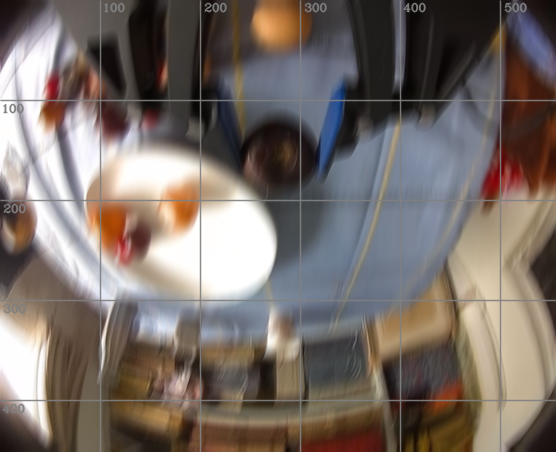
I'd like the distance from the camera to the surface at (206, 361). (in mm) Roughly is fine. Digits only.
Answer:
1074
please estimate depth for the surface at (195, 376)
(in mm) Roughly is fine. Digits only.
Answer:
958
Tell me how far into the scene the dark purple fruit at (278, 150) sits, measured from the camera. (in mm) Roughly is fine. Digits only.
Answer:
104
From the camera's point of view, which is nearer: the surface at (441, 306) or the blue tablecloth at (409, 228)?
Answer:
blue tablecloth at (409, 228)
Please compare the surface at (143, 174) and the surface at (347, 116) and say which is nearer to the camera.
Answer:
surface at (347, 116)
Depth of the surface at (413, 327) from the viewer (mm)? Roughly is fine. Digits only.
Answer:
980
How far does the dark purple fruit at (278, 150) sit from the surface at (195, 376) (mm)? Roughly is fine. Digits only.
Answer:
1378
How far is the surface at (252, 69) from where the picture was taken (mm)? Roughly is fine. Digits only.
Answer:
145
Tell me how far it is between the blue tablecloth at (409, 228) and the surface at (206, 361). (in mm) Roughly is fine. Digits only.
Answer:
1340
